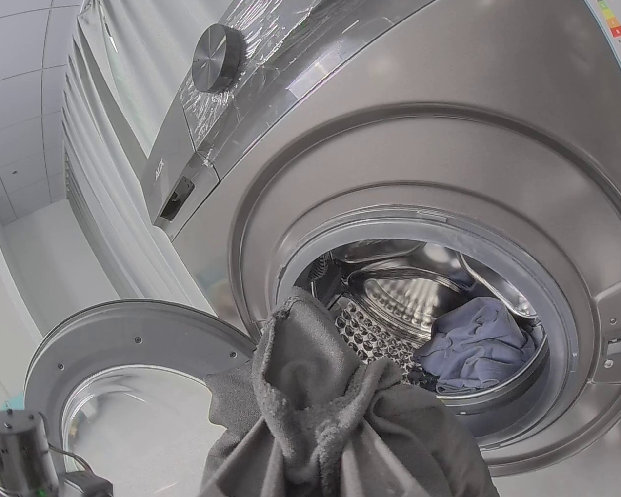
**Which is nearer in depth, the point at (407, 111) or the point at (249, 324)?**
Closer: the point at (407, 111)

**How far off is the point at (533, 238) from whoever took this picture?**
Approximately 13.0cm.

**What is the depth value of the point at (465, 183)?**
It's roughly 14.5cm from the lens.

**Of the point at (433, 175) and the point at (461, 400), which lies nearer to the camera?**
I'd say the point at (433, 175).

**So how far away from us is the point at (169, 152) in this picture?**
I'd estimate 27.7cm.

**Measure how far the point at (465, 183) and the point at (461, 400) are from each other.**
31.5cm

